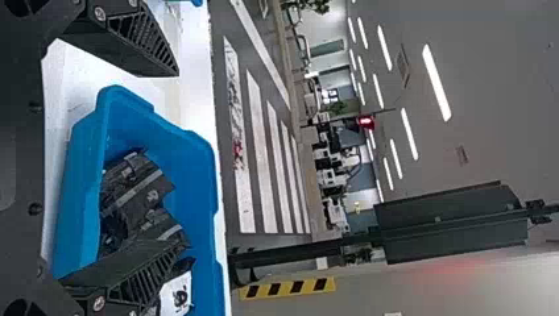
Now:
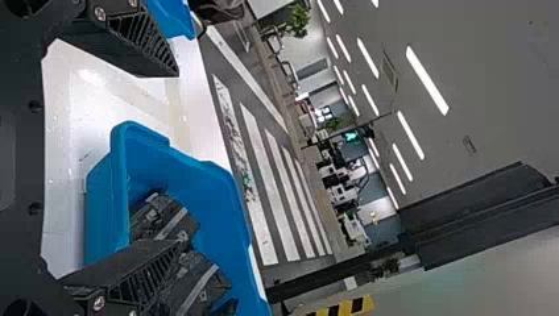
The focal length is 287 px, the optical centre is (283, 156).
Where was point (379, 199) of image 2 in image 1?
[366, 189]
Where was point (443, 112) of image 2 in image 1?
[445, 118]
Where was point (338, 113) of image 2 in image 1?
[344, 98]
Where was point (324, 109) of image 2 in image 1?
[332, 92]
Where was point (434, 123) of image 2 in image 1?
[434, 126]
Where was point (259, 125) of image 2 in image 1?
[262, 96]
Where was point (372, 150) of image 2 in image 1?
[370, 141]
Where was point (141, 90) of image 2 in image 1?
hidden
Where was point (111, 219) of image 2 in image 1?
[87, 171]
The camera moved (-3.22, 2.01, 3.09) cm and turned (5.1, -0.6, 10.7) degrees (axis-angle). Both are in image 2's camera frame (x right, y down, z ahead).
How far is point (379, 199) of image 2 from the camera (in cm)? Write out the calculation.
In image 1: (366, 189)
Lens distortion: small
Without the rotation = (366, 189) rotated by (-5.1, 0.6, -10.7) degrees = (377, 199)
Parallax in x = 377 - 379 = -2 px, too small to triangulate
Depth by eye ~ 846.5 cm
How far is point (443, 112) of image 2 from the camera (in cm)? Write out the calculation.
In image 1: (445, 118)
Lens distortion: small
Without the rotation = (445, 118) rotated by (-5.1, 0.6, -10.7) degrees = (439, 114)
Parallax in x = 439 - 443 = -4 px, too small to triangulate
Depth by eye ~ 431.4 cm
